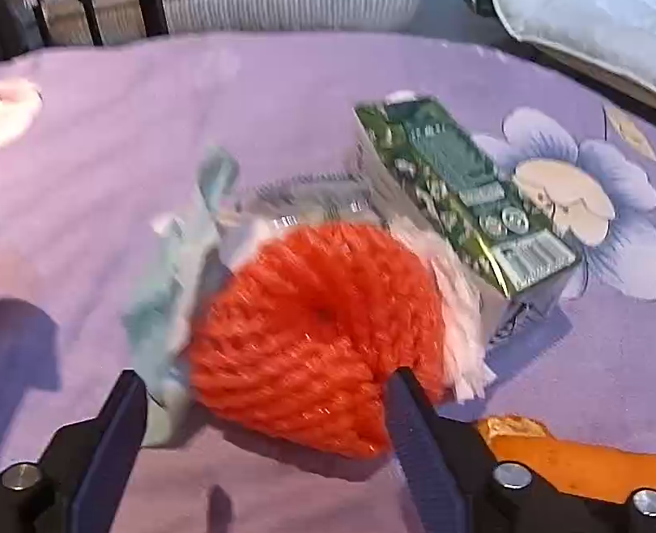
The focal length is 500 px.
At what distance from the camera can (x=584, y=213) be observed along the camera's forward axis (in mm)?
238

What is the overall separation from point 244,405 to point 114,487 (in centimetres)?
6.4

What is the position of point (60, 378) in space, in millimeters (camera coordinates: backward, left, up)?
(-185, 112, -48)

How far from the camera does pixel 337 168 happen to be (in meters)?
0.270

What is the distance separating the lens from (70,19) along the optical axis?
3.811 feet

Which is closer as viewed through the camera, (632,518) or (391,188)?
(632,518)

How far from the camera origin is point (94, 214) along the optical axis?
0.253 meters

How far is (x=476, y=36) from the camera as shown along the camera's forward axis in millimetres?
1691

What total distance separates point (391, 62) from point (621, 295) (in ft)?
0.717

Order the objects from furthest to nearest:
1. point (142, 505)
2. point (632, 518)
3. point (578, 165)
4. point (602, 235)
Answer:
point (578, 165) → point (602, 235) → point (142, 505) → point (632, 518)

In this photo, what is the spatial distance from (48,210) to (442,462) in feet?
0.856

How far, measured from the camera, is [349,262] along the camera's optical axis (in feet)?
0.463

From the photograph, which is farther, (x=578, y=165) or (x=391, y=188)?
(x=578, y=165)

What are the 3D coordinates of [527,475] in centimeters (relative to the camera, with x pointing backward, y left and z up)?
(-7.7, -3.6, -3.6)

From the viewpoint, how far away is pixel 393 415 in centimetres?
11.6

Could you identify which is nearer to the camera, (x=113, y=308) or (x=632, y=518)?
(x=632, y=518)

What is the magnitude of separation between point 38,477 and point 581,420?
0.611ft

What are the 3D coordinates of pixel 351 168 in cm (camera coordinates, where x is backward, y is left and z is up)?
(-26.8, -1.3, 5.3)

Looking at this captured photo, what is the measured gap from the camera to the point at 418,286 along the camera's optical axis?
0.510ft

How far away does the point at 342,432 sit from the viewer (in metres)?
0.145

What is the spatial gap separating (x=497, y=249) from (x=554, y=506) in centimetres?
12.1

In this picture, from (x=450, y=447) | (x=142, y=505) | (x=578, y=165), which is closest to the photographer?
(x=450, y=447)

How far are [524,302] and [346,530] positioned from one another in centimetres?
10.3
